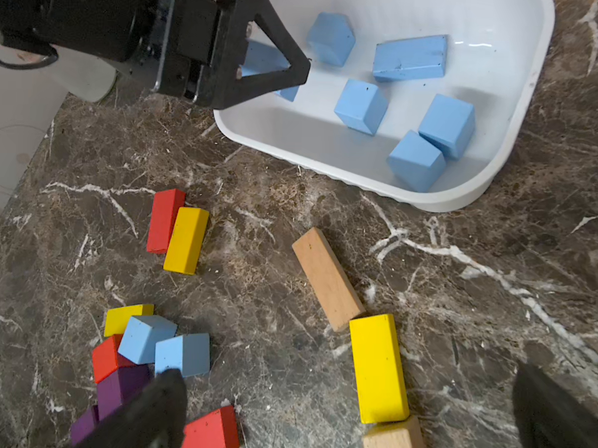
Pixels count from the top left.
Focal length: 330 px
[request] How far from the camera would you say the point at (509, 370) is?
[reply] Approx. 20.0 cm.
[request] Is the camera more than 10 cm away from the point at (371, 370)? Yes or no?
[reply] Yes.
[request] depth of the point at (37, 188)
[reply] Approx. 54.2 cm.
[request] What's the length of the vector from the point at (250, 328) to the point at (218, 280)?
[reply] Approx. 5.6 cm.
